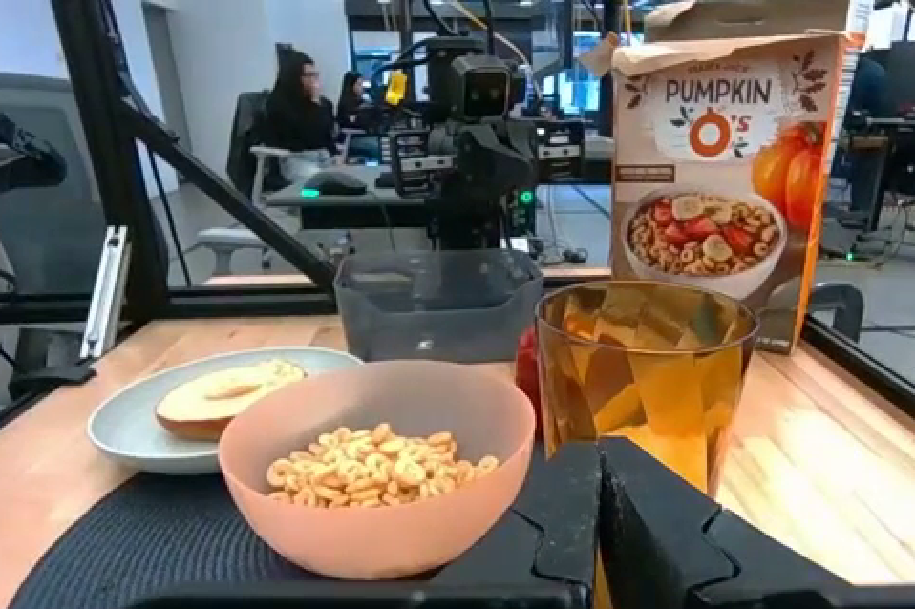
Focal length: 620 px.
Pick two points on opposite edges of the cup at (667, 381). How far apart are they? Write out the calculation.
Real size ≈ 7.8 cm
Edge pixels: (539, 350), (737, 399)
Apparent size = √((737 - 539)² + (399 - 350)²) = 204 px
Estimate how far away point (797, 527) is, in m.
0.38
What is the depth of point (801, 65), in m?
0.53
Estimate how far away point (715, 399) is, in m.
0.23
